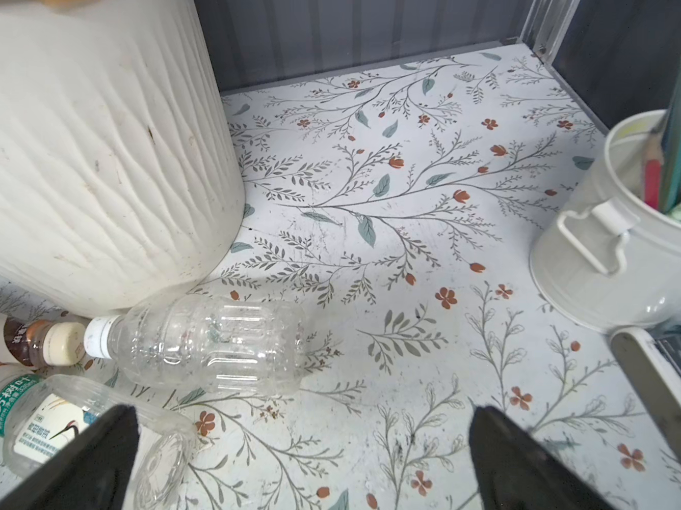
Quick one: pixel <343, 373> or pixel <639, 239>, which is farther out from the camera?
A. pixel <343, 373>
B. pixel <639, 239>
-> A
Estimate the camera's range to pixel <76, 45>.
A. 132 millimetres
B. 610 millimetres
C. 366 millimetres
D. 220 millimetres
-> A
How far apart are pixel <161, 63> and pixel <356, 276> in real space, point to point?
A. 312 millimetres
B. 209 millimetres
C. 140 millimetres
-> B
